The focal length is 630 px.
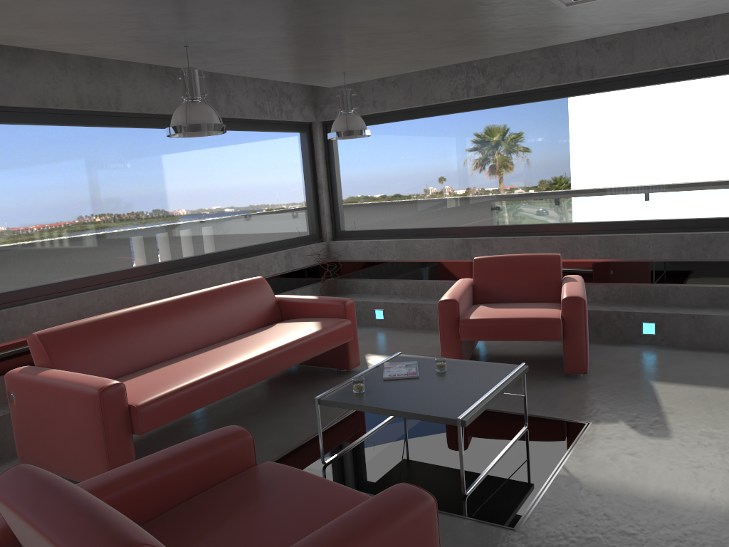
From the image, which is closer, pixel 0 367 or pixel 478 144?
pixel 0 367

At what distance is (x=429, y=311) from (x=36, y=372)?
4078mm

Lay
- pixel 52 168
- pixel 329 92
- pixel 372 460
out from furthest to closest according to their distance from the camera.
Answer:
pixel 329 92 > pixel 52 168 > pixel 372 460

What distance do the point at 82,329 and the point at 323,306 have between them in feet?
6.67

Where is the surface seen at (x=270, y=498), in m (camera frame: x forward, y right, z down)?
(2.41, -0.36, 0.86)

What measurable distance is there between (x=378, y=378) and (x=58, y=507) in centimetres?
253

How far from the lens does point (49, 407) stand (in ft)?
12.5

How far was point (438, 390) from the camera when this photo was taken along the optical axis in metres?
3.74

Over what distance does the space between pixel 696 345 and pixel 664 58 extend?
8.40ft

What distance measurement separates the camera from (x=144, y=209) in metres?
5.87

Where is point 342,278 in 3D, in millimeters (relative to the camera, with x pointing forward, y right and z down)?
(7987, -284, 59)

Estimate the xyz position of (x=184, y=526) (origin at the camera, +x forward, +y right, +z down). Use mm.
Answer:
(2291, -652, 918)

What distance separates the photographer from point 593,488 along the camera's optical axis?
3.29 m

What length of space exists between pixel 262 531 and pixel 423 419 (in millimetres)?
1377

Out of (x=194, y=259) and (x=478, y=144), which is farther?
(x=478, y=144)

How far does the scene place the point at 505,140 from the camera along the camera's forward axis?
22.1 ft

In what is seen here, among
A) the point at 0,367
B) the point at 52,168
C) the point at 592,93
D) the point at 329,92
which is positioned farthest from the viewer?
the point at 329,92

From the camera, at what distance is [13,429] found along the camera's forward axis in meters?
4.12

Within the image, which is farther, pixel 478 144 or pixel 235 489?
pixel 478 144

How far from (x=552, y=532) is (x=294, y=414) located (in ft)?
7.53

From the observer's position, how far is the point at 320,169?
7884 millimetres

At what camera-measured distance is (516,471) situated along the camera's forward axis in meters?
3.55

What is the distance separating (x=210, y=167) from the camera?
6543 mm
